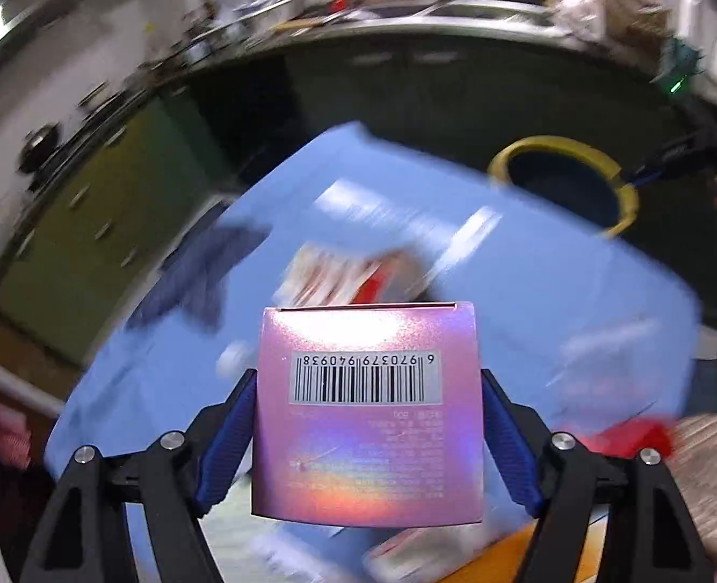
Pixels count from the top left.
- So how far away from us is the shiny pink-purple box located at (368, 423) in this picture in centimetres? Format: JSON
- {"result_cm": 8.5}
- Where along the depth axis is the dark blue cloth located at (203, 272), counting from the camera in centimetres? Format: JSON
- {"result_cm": 36.1}
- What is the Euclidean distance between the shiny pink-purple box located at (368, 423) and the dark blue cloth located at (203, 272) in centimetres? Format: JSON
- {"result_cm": 33.7}
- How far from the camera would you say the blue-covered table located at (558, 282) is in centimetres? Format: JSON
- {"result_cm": 26.1}
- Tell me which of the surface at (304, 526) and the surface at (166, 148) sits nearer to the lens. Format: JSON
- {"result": "surface at (304, 526)"}
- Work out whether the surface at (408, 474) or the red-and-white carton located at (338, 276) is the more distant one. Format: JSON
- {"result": "red-and-white carton located at (338, 276)"}
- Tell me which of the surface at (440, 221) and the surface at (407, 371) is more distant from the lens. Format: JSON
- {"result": "surface at (440, 221)"}
